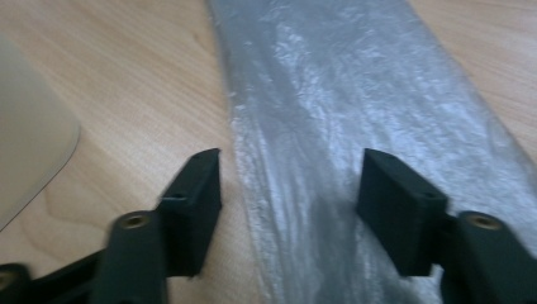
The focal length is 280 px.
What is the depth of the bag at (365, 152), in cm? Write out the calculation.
Real size ≈ 12.5 cm
Endpoints: (236, 152), (523, 152)
Size in pixels = 523 - 236 = 287 px
Distance from the camera = focal length · real size / size in pixels = 280 · 12.5 / 287 = 12.2 cm
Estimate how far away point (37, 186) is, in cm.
10.9
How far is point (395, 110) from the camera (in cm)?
13.0
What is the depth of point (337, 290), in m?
0.09
